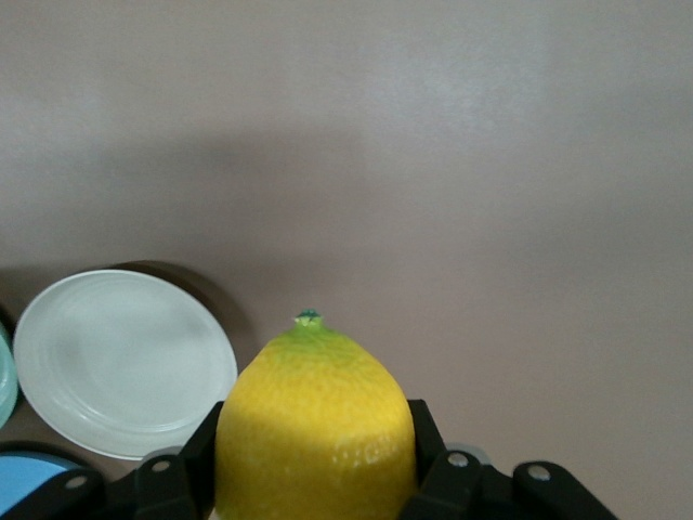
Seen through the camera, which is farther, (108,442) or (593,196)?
(108,442)

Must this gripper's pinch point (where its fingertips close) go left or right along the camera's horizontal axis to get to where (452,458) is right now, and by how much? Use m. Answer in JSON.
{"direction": "right", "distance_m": 0.038}

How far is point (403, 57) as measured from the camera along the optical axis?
1.078 feet

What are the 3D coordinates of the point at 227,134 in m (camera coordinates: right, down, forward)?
(-0.100, -0.104, 0.344)

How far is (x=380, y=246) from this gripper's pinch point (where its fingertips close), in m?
0.227

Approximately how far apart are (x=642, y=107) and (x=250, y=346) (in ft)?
1.314

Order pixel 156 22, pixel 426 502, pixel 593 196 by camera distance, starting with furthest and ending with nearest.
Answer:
pixel 593 196
pixel 156 22
pixel 426 502

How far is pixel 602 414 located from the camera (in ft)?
1.425

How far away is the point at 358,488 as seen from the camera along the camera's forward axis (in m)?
0.104

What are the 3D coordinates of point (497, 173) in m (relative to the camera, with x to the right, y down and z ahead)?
(0.127, -0.075, 0.357)

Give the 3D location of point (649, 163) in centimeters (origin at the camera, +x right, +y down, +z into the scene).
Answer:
(25.7, -8.5, 35.6)

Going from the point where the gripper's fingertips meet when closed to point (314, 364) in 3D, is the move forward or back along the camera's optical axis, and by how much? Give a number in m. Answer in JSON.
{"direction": "back", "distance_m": 0.041}

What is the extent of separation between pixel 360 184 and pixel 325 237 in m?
0.056

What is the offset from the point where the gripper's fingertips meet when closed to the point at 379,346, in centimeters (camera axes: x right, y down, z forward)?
(4.0, 2.2, 24.1)

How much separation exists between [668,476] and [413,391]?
31.1cm

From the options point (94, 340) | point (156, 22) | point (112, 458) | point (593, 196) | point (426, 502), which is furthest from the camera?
point (112, 458)

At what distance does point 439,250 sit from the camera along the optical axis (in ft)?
1.237

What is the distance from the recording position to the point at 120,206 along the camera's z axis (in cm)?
36.0

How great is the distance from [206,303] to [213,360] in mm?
55

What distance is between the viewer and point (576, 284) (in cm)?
38.9

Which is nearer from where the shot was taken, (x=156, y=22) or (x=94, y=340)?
(x=156, y=22)

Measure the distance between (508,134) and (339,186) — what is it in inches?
5.80

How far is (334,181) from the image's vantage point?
357mm

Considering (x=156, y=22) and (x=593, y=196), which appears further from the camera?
(x=593, y=196)

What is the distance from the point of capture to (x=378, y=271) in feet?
1.253

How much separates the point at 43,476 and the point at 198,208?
32.8 cm

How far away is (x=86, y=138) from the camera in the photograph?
1.123 ft
